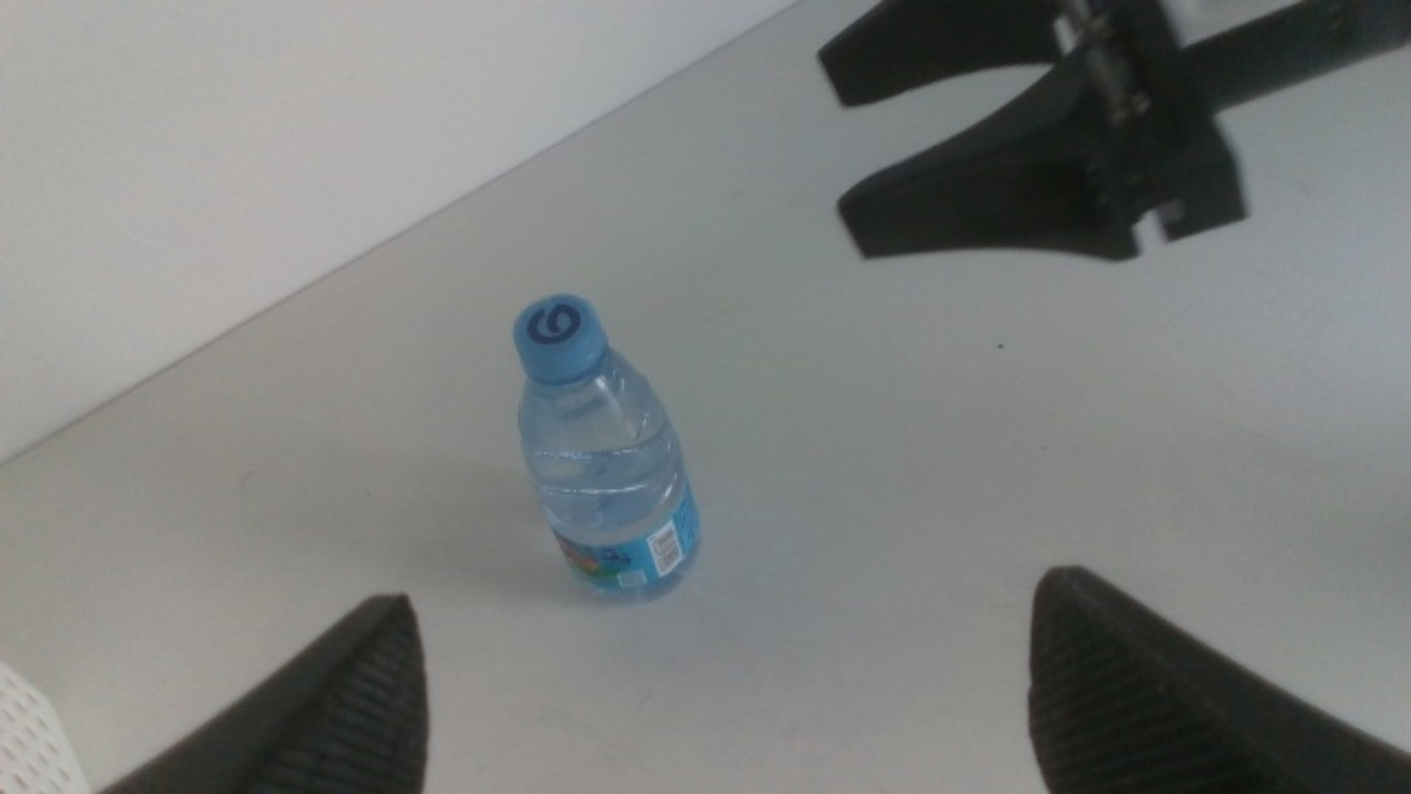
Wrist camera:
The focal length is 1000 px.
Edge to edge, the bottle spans 5.9 centimetres.
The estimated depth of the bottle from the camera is 37.5 centimetres.
